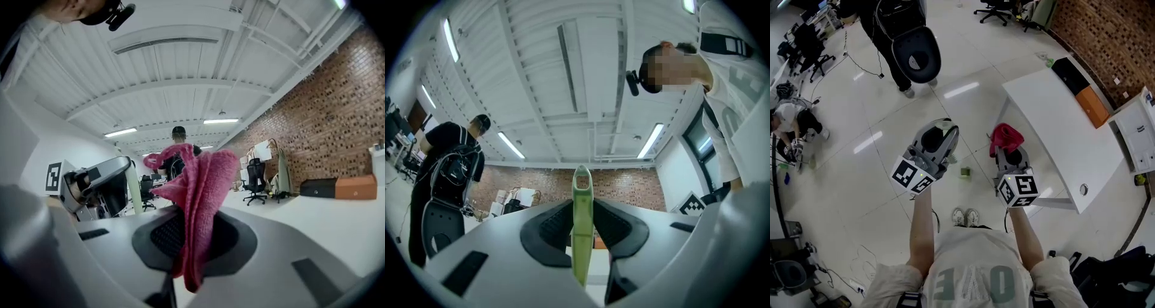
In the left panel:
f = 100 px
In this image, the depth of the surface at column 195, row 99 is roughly 2.4 m.
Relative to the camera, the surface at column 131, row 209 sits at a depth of 2.8 m.
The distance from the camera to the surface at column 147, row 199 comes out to 2.7 m.
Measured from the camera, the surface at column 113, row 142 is 3.8 m away.
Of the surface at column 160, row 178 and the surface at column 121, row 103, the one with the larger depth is the surface at column 160, row 178.
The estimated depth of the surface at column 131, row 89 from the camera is 1.6 m.
